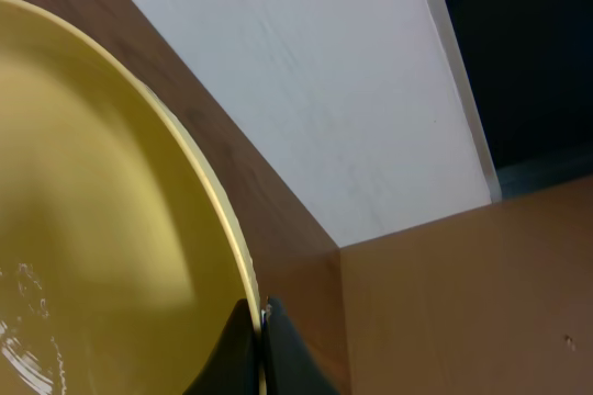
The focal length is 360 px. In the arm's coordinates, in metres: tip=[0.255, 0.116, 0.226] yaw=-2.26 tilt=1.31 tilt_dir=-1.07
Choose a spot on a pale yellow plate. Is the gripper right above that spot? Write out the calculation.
Pale yellow plate: at (45, 209)
Spot straight below the gripper: (49, 373)
Offset right in the picture ≈ -0.036 m
Offset up in the picture ≈ 0.048 m
Picture right, in the arm's axes = (cos(yaw), sin(yaw)) = (cos(-2.26), sin(-2.26)) = (-0.636, -0.772)
Picture up, in the arm's axes = (-sin(yaw), cos(yaw)) = (0.772, -0.636)
Move = offset right × picture right + offset up × picture up = -0.036 × (-0.636, -0.772) + 0.048 × (0.772, -0.636) = (0.060, -0.003) m
New position = tip + move = (0.255, 0.116) + (0.060, -0.003) = (0.315, 0.113) m
Distance to move = √(0.060² + (-0.003)²) = 0.060 m
Lined up (within 0.02 m)? 0.060 ≥ 0.02, so no
